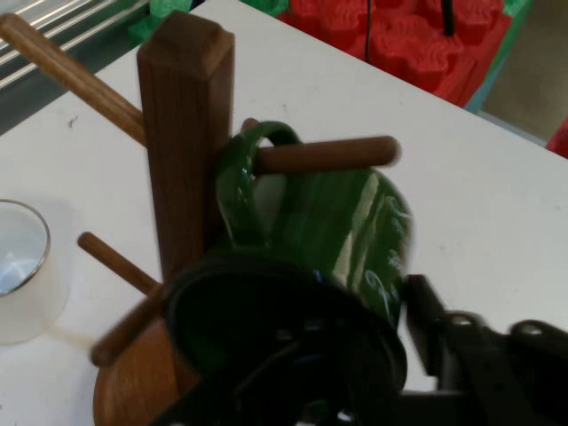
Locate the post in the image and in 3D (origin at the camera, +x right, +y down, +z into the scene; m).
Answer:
[181,134], at (-0.034, -0.026, 0.178)

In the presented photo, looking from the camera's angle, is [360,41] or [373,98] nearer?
[373,98]

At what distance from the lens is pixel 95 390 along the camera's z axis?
0.384m

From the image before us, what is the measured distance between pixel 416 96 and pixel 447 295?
0.903 feet

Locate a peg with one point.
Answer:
(328, 154)

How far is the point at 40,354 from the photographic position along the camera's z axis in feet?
1.364

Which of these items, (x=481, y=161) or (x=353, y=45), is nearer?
(x=481, y=161)

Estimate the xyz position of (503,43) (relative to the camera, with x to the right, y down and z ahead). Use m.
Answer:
(0.412, -0.318, 1.019)

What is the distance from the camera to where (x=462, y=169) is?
0.582 meters

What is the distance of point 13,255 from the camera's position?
0.445 m

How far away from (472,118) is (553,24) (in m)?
1.426

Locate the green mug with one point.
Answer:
(355,230)

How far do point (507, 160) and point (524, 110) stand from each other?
1.023m

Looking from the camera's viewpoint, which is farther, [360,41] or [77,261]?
[360,41]

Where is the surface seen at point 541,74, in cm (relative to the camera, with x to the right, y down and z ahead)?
(76.2, -40.9, 160.7)

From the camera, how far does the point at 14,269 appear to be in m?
0.451

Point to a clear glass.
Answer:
(22, 276)

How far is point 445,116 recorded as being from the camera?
0.634 m

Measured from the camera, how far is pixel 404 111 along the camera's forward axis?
0.634 meters

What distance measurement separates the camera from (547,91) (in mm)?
1563

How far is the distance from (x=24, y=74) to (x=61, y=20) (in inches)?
3.49
